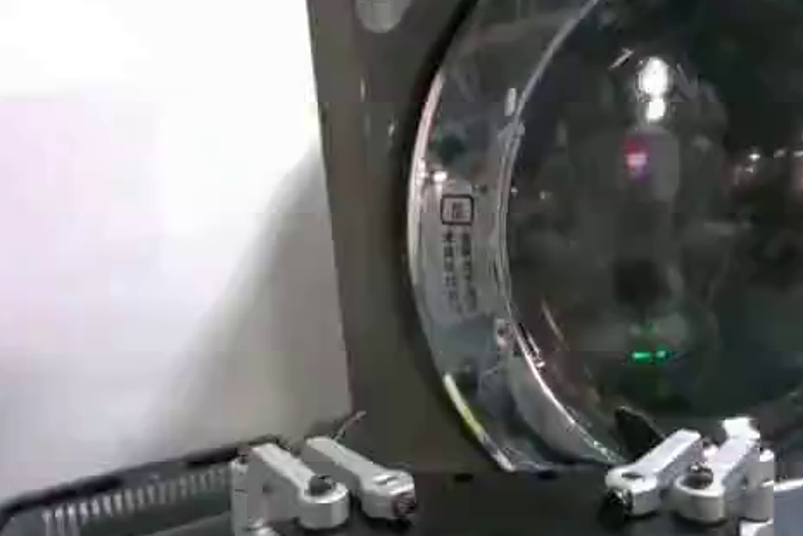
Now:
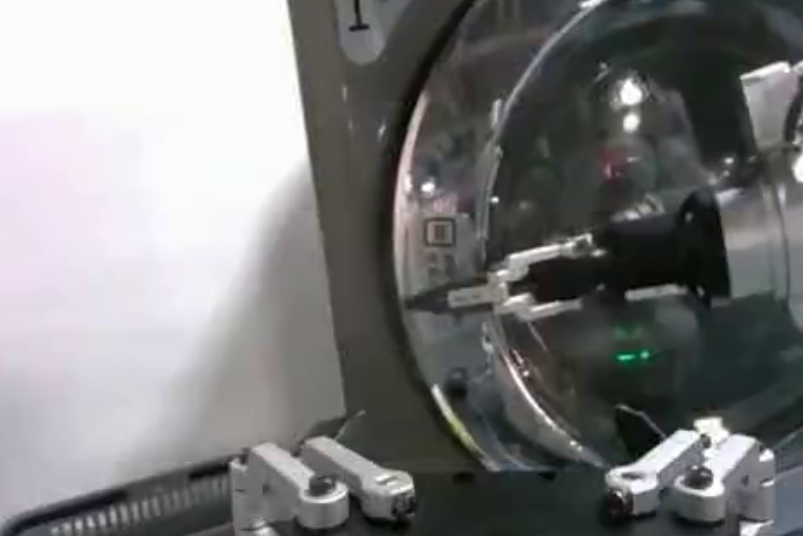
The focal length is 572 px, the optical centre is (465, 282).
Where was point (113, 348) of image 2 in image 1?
[113, 333]
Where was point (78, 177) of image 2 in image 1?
[84, 158]
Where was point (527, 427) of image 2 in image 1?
[539, 424]
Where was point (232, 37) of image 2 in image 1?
[244, 20]
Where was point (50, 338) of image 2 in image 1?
[51, 320]
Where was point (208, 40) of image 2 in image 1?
[219, 23]
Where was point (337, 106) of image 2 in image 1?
[351, 78]
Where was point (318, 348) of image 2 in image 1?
[321, 340]
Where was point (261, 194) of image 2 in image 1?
[269, 181]
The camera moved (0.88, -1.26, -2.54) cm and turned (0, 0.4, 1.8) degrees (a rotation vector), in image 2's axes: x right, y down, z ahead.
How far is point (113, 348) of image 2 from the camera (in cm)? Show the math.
In image 1: (113, 333)
Lens distortion: small
Corrected for the turn = (113, 333) rotated by (0, -0.4, -1.8) degrees = (109, 344)
Parallax in x = 109 − 113 = -4 px, too small to triangulate
Depth ≈ 131.3 cm
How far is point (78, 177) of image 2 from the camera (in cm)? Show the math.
In image 1: (84, 158)
Lens distortion: small
Corrected for the turn = (84, 158) rotated by (0, -0.4, -1.8) degrees = (74, 170)
Parallax in y = 170 − 177 = -7 px, too small to triangulate
Depth ≈ 124.7 cm
